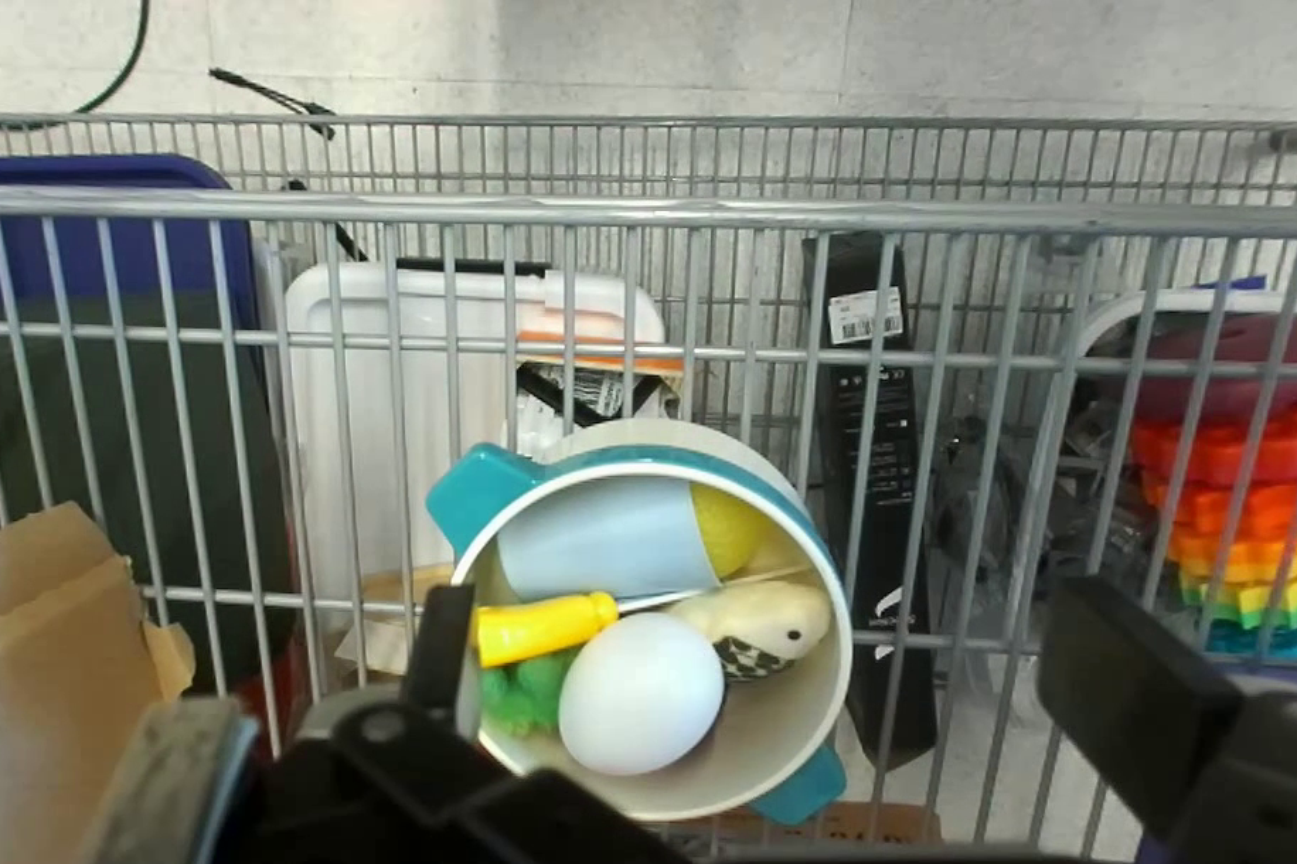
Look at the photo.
Question: Is the white ball too wide to fit between gripper fingers opened all the way to 3 cm? (yes/no)
Answer: yes

Question: How should the yellow handle at pixel <538, 628> be displaced, using the camera's left/right, up/down and forward/back directions, so that it sits where the white ball at pixel <644, 677> is?
Answer: right: 3.1 cm / down: 1.3 cm / back: 1.2 cm

